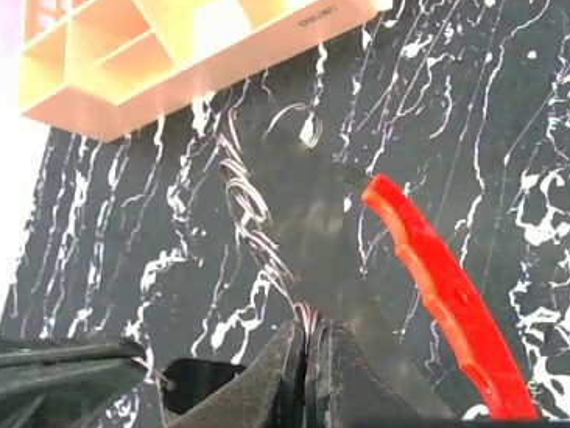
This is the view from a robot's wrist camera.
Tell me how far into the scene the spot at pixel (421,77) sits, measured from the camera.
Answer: 39.1 centimeters
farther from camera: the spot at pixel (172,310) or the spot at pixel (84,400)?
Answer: the spot at pixel (172,310)
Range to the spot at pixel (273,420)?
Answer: 8.5 centimeters
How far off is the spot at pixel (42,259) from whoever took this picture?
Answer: 67.2 centimeters
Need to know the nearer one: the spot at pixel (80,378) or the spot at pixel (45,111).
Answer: the spot at pixel (80,378)
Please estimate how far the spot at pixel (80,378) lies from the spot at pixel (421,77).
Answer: 27.5 centimeters
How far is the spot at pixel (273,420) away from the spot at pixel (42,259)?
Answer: 64.0 centimeters
